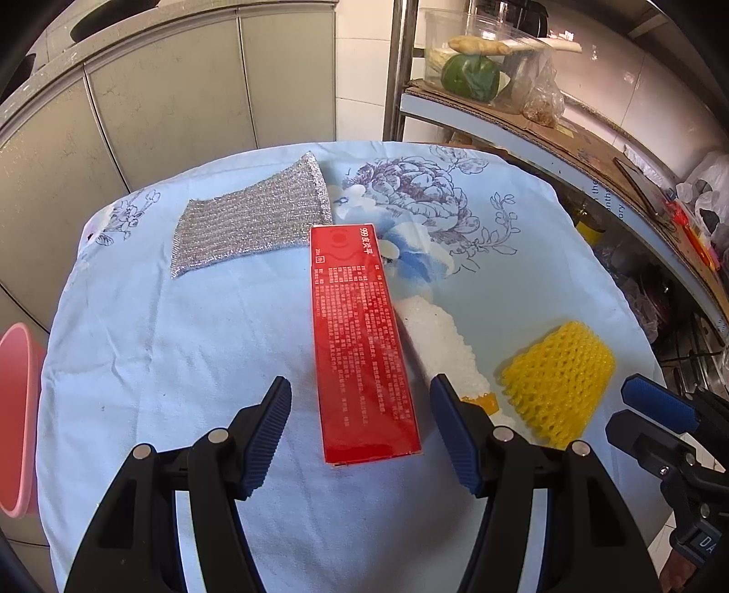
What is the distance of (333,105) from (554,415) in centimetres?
112.3

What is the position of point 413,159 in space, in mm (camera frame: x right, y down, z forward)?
(49, -143, 239)

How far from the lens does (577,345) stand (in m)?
0.139

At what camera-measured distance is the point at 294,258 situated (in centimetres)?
18.8

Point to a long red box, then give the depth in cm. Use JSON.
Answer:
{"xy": [359, 346], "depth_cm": 12.9}

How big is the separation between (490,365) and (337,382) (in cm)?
9.2

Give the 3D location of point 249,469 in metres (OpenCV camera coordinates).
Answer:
(-0.033, 0.048, 0.069)

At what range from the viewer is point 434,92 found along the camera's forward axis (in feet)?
1.113

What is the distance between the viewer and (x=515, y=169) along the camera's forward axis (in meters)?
0.251

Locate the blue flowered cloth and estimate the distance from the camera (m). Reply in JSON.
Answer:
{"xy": [182, 337], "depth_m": 0.151}

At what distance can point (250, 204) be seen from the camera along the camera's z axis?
0.199m

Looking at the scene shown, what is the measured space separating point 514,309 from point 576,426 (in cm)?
9.1

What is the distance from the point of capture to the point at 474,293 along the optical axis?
0.179 meters

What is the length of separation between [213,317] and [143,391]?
2.70 inches

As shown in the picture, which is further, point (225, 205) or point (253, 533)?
point (225, 205)

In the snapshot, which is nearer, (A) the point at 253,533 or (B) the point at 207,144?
(A) the point at 253,533

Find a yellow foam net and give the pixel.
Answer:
(558, 381)

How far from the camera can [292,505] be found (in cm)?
10.7

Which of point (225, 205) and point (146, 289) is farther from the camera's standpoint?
point (225, 205)

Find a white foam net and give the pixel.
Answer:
(442,337)

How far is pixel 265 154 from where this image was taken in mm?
243

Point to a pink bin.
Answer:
(17, 410)
